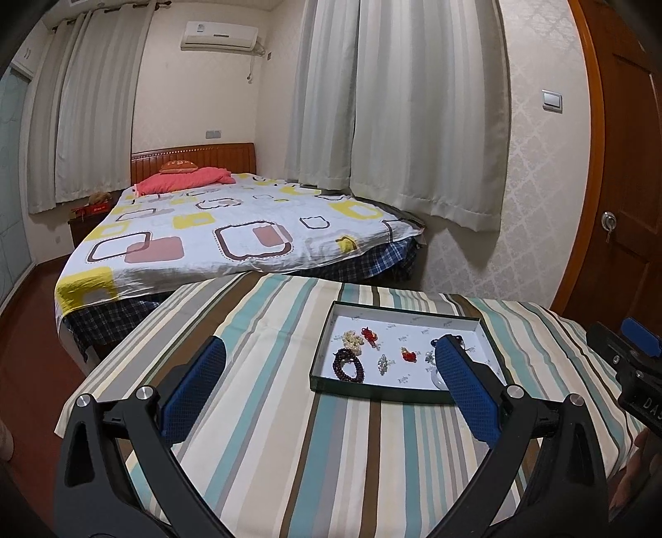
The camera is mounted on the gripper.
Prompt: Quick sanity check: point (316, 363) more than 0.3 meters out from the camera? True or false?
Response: true

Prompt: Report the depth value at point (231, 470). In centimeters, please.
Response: 21.3 centimeters

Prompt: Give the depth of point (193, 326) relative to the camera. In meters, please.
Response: 0.452 meters

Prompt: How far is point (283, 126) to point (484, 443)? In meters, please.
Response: 2.525 meters

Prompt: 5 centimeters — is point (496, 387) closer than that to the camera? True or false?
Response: false

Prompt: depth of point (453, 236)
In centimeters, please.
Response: 107.6 centimeters

